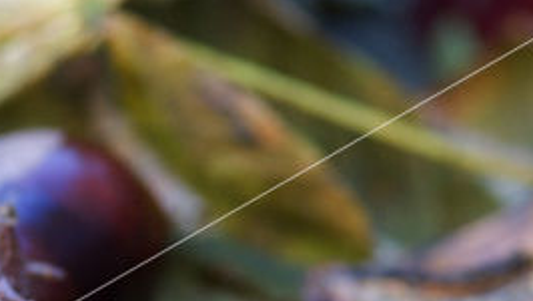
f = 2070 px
Can you tell how far the surface at (247, 201) is from the camera? Measure in millimeters. Return JSON.
Answer:
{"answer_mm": 318}
Give me the depth of the yellow-green leaf at pixel (233, 149). Measure in millimeters. Return JSON.
Answer:
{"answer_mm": 315}
Let me check the distance from the surface at (247, 201) to the yellow-green leaf at pixel (233, 149). Measure in millimeters. Return JSON.
Answer:
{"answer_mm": 9}
Estimate the distance that separates the surface at (349, 233) and the surface at (89, 273). Measure in millimeters. Return JSON.
Answer:
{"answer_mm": 68}
For this image, determine the depth of the surface at (349, 233). Measure in millimeters. Return JSON.
Answer:
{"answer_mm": 319}
